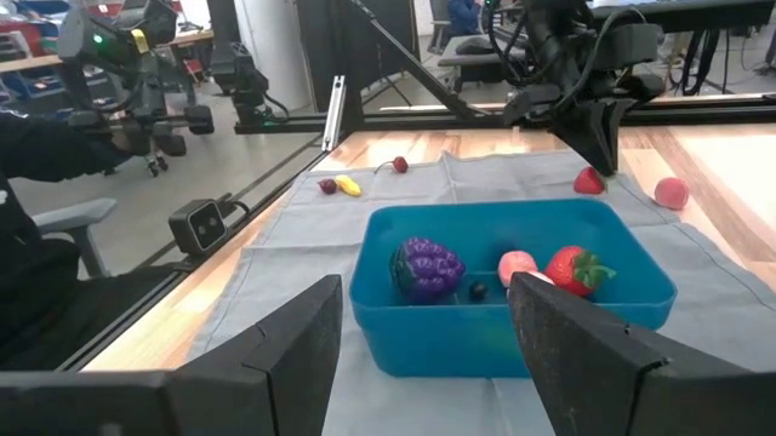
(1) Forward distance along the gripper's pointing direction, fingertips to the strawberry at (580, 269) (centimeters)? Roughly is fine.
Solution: 16
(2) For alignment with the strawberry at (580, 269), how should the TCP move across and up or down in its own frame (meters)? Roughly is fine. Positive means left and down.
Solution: (-0.13, 0.08)
